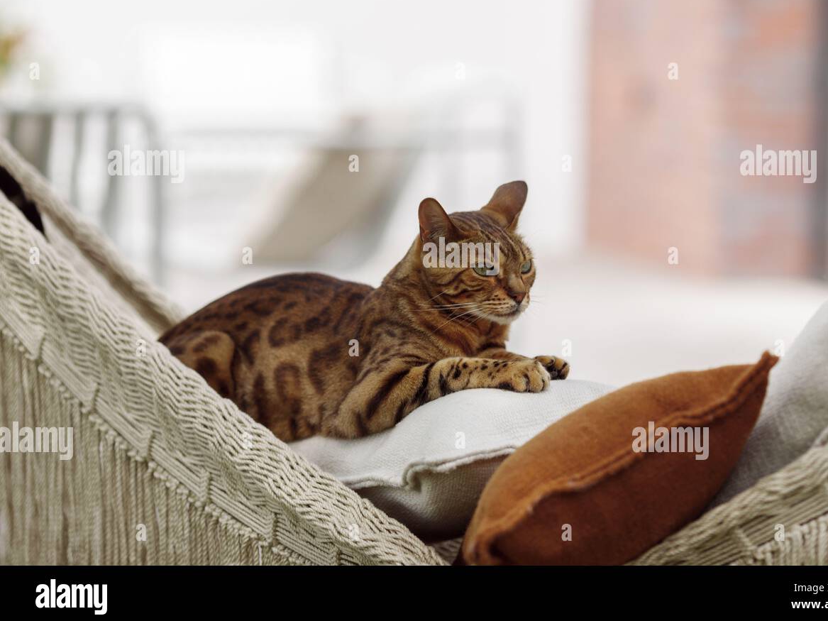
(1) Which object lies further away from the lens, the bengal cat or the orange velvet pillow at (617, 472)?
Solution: It would be the bengal cat.
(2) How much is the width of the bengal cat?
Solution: Something like 0.16 metres.
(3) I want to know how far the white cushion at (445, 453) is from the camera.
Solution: 1.51 metres, roughly.
